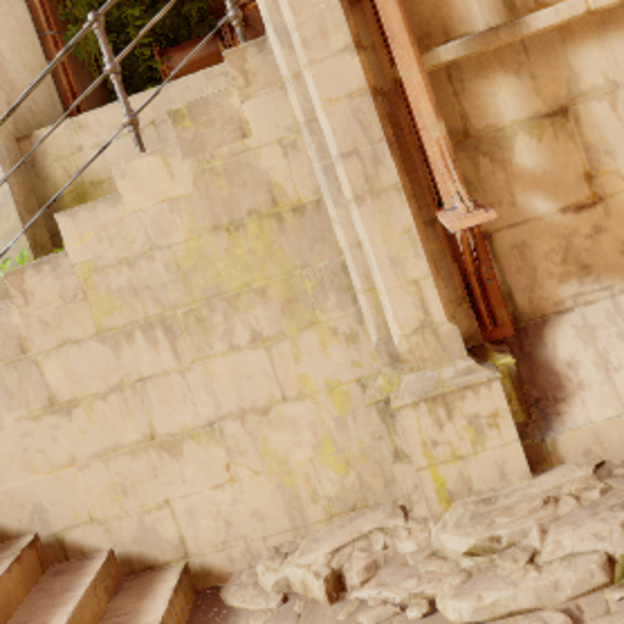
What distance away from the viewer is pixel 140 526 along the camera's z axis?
5.14 metres

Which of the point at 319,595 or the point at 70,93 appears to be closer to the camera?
the point at 319,595

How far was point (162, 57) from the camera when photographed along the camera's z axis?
8134 mm

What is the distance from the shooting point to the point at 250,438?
4.93 m

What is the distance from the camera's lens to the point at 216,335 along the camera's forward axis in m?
4.79

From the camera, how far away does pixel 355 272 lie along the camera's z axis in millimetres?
4514

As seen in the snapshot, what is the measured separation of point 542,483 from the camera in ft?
14.5

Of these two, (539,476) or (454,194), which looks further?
(539,476)

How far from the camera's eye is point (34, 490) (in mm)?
5142

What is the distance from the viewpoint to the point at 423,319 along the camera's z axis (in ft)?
14.4

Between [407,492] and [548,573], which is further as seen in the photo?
[407,492]

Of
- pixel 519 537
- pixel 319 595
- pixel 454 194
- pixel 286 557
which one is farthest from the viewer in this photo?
pixel 286 557

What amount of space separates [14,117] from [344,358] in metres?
4.53

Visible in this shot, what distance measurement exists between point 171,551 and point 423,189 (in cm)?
295

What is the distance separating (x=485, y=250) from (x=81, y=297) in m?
2.66

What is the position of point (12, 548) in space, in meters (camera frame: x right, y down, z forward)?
(-2.01, 1.52, 5.08)

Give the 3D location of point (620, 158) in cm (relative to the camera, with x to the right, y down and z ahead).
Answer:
(192, -98, 443)

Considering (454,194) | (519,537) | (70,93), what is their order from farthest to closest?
(70,93) → (519,537) → (454,194)

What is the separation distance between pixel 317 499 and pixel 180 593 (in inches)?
40.9

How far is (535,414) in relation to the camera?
4.53 metres

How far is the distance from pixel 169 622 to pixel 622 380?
121 inches

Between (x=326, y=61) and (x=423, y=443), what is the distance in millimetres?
2315

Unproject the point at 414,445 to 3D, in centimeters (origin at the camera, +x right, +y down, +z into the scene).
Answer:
(59, 74, 444)
